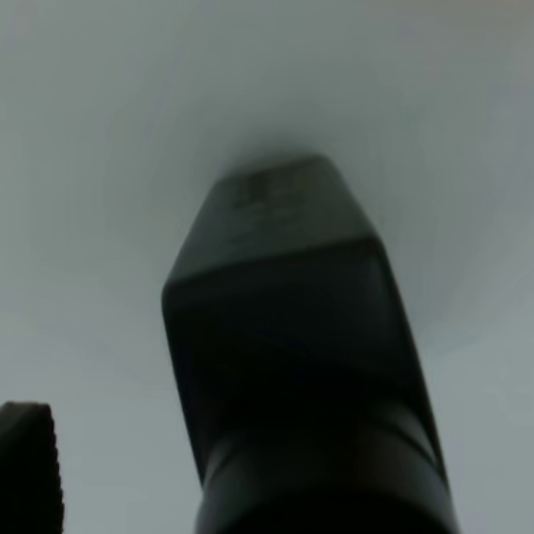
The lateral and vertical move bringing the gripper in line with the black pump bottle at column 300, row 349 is 0.5 cm to the left and 1.4 cm up.
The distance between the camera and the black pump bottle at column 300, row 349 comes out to 11.6 cm.
